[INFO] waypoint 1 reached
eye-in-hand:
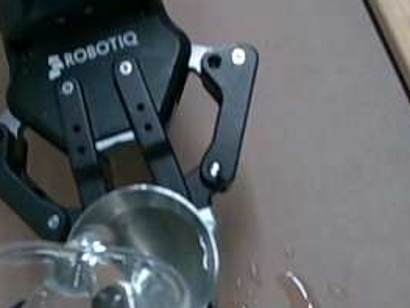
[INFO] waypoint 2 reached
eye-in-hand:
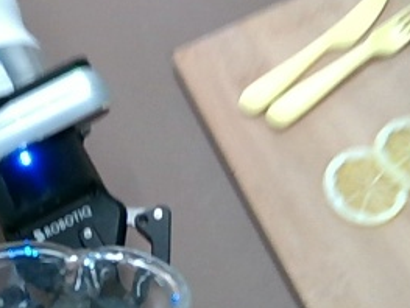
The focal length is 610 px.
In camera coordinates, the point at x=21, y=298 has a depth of 159 mm.
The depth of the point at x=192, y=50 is 541 mm.
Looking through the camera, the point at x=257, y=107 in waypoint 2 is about 504 mm away.
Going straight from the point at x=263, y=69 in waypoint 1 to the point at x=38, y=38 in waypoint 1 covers 165 mm.
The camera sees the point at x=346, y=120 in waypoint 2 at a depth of 497 mm.
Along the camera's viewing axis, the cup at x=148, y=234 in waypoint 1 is 209 mm out.
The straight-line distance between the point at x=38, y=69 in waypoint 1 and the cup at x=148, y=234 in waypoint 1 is 84 mm.
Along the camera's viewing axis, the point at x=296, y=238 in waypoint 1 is 331 mm out.
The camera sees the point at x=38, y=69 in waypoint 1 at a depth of 239 mm.
